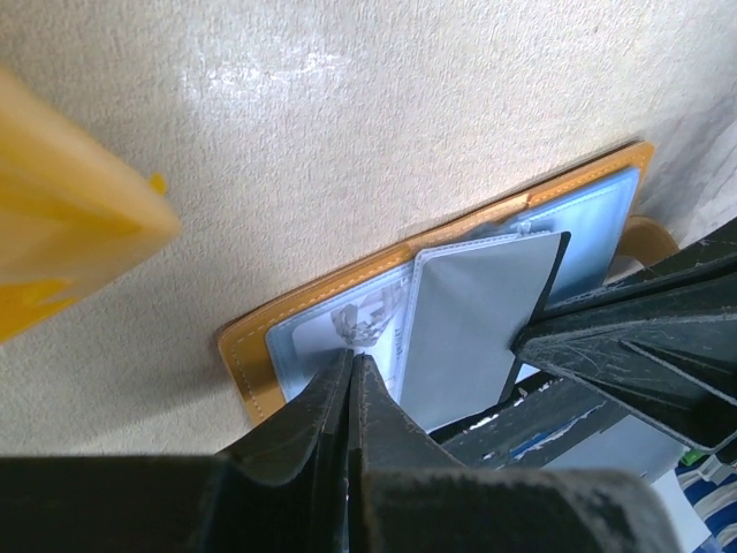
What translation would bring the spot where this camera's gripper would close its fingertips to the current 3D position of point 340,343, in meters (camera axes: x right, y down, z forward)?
(-0.003, -0.006, -0.002)

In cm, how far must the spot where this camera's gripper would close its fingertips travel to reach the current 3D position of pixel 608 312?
9.1

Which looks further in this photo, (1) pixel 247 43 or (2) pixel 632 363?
(2) pixel 632 363

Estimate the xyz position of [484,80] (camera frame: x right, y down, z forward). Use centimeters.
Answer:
(2.8, -4.8, 12.1)

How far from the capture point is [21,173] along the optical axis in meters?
0.080

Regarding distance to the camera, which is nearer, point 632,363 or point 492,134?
point 492,134

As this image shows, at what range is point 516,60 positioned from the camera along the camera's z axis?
4.81 inches

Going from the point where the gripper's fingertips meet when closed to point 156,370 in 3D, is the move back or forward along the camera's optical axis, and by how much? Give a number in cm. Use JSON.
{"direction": "back", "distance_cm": 2.7}

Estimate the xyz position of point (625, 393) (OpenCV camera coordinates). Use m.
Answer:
(0.095, 0.043, 0.180)

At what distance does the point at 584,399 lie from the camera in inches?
12.40

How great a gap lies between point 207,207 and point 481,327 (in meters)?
0.104

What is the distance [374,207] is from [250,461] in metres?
0.074

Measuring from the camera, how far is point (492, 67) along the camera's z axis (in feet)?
0.392

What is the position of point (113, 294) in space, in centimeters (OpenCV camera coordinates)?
(-5.3, 0.4, 10.3)

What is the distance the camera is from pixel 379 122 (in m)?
0.112

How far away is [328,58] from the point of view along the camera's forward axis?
0.318 feet

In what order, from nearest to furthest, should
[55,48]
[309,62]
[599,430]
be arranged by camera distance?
[55,48] < [309,62] < [599,430]

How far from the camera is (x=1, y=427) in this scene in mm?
108

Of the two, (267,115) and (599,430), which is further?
(599,430)

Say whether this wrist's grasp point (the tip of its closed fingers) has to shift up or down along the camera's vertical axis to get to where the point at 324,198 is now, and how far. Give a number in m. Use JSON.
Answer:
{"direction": "up", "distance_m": 0.044}

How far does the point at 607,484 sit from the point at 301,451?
54mm

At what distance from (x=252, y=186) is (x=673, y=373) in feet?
0.521

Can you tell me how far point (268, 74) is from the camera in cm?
9.3

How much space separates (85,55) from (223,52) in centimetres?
2.1

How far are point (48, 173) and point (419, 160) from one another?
7.9cm

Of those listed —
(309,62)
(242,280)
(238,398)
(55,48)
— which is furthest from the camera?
(238,398)

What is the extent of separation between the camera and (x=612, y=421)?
15.01 inches
